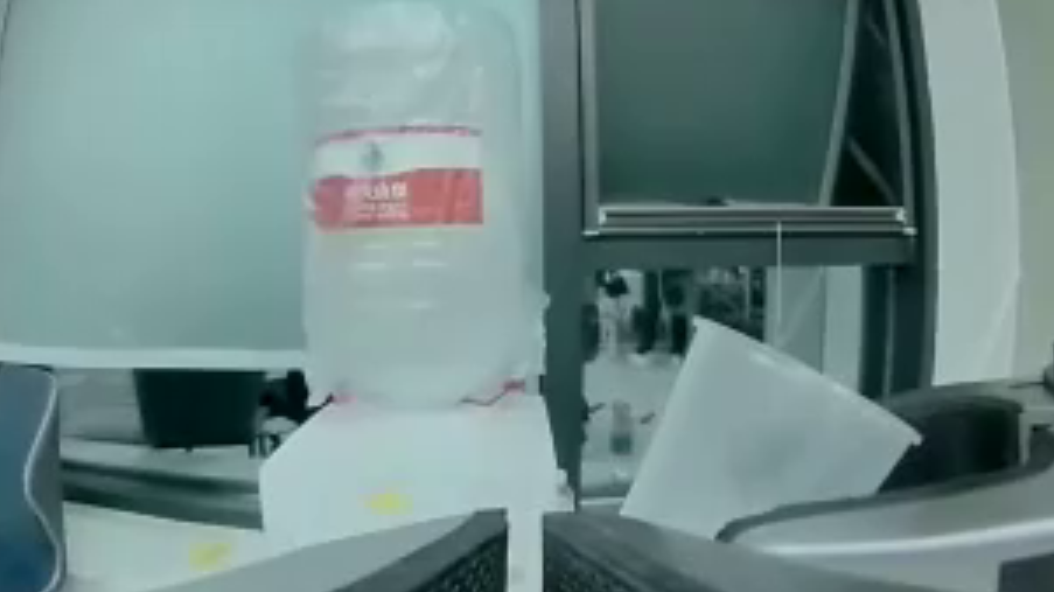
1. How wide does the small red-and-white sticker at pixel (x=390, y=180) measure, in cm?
approx. 9.4 centimeters
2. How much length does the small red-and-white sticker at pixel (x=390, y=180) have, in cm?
approx. 17.5 centimeters
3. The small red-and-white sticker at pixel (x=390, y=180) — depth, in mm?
approx. 508 millimeters
